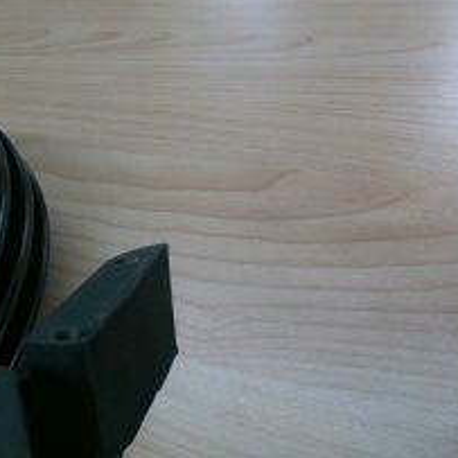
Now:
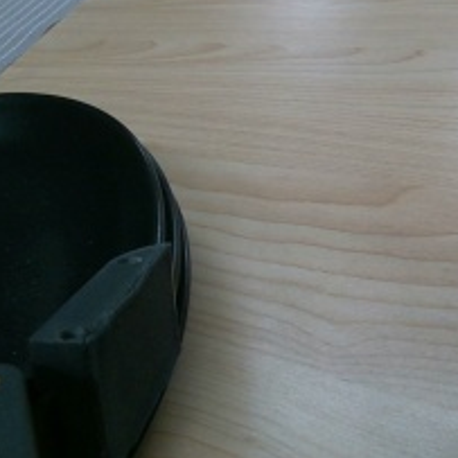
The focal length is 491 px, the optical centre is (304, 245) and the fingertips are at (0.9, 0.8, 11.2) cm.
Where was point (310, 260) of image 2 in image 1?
[183, 247]
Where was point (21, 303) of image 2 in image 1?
out of view
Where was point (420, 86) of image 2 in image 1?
[310, 73]
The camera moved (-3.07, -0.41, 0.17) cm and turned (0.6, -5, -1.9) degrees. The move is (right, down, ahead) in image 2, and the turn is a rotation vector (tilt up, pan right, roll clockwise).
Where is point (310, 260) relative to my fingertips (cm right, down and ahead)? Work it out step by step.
Match in image 1: (183, 247)
Lens distortion: small
Corrected for the turn = (183, 247) rotated by (-0.6, 5, 1.9) degrees = (228, 249)
Disparity in x = 228 − 310 = -82 px
Pixels from centre = 228 − 304 = -76 px
Depth = (focal length × move right − pixels from centre × move ahead) / disparity = (491 × (-3.07) − (-76) × 0.17) / (-82) = (-1507.37 − (-12.92)) / (-82) = -1494.45 / (-82) = 18.2 cm
Right of the camera = (x − centre x) × depth / focal length = (310 − 304) × 18.2 / 491 = 0.2 cm
Down from the camera = (y − centre y) × depth / focal length = (260 − 245) × 18.2 / 491 = 0.6 cm
Offset = (right, down, depth) − fingertips = (0.2, 0.6, 18.2) − (0.9, 0.8, 11.2) = (-0.7, -0.2, 7.0) cm
Would closing now pinch that exact spot? no
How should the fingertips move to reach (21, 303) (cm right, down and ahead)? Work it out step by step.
Match in image 1: out of view, so can't triangulate
Estimated depth ≈ 18.3 cm
Right of the camera = (x − centre x) × depth / focal length = (21 − 304) × 18.3 / 491 = -10.5 cm
Down from the camera = (y − centre y) × depth / focal length = (303 − 245) × 18.3 / 491 = 2.2 cm
Offset = (right, down, depth) − fingertips = (-10.5, 2.2, 18.3) − (0.9, 0.8, 11.2) = (-11.4, 1.4, 7.1) cm
Would closing now pinch that exact spot? no
